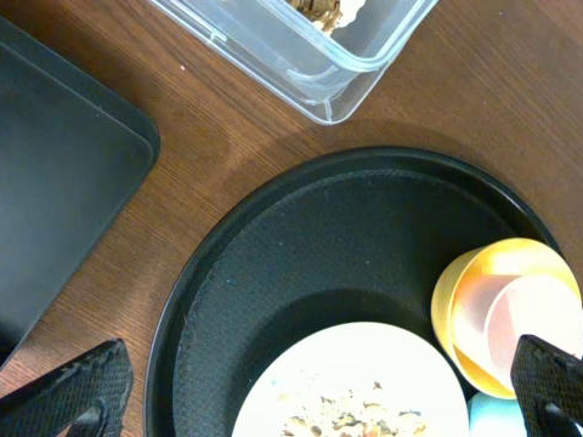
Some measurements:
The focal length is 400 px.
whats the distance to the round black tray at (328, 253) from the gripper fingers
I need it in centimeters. 21.3
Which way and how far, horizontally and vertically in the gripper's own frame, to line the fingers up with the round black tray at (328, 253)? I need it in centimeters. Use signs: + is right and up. 0.3, -8.7
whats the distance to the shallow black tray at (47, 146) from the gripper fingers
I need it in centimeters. 26.0
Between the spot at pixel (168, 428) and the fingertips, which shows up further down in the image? the spot at pixel (168, 428)
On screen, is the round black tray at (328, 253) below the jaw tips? no
